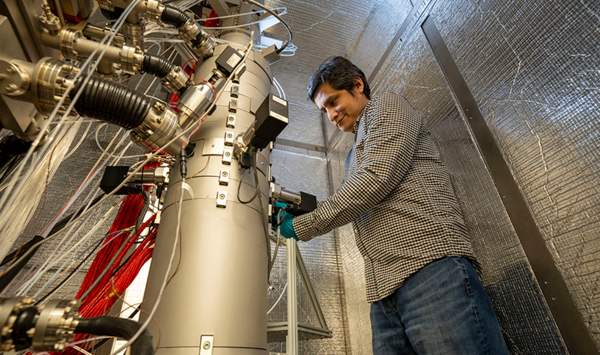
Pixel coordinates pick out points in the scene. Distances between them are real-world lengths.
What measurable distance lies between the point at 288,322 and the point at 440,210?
613 mm

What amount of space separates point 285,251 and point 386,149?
966mm

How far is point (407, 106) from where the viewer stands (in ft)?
3.39

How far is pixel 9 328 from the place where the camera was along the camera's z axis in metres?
0.36

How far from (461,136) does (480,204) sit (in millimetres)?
256

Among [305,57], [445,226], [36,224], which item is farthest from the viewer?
[305,57]

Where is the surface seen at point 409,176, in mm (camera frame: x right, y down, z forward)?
(323, -3, 935)

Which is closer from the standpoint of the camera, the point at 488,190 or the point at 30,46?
the point at 30,46

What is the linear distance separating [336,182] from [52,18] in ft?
5.02

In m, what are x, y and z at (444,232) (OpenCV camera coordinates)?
(0.37, 0.14, 0.82)

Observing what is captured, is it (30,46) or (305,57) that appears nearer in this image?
(30,46)

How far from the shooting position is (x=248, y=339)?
648 mm

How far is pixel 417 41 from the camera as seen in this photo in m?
1.41

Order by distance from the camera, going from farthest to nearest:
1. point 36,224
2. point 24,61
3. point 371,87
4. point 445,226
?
point 371,87 → point 36,224 → point 445,226 → point 24,61

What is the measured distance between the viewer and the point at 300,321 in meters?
1.49

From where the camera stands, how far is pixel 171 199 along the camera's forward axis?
2.64 ft

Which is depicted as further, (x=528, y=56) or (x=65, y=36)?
(x=528, y=56)

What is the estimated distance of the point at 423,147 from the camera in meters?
1.01

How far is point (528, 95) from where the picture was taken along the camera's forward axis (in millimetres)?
920

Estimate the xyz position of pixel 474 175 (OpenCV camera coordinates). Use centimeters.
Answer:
(58, -1, 106)

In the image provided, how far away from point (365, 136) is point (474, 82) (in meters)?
0.45

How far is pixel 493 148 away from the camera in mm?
1003

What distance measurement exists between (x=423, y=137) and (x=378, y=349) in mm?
664
